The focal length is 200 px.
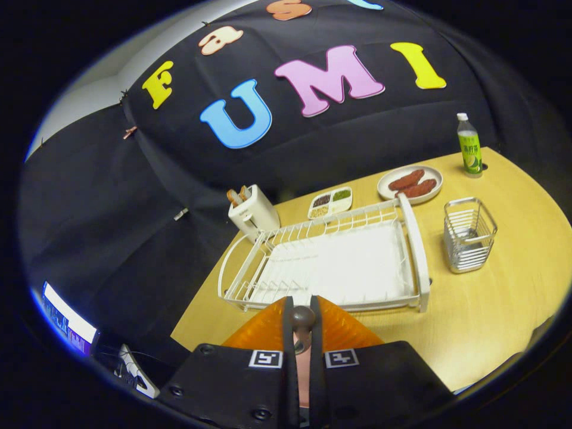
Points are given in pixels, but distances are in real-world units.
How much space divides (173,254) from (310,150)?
936mm

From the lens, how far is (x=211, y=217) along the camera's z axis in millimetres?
1105

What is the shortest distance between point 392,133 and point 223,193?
2.924 feet

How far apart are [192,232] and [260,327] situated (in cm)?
111.9

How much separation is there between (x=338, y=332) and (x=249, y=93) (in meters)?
0.870

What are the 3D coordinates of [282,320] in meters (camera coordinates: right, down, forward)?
(-0.004, 0.072, 0.100)

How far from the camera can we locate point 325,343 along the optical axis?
0.245ft

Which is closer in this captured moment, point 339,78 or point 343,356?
point 343,356

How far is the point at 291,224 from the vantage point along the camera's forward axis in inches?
26.68

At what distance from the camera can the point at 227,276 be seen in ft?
1.992

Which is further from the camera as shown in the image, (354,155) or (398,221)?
(354,155)

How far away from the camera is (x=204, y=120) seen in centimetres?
74.9

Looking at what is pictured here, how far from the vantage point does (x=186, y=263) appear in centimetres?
99.2

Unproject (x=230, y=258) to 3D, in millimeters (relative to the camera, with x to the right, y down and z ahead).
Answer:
(-215, 189, 709)

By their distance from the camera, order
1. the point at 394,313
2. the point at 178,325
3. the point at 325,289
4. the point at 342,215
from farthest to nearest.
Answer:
the point at 178,325 → the point at 342,215 → the point at 325,289 → the point at 394,313

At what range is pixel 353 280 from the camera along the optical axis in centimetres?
33.6

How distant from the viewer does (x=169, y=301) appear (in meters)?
0.813
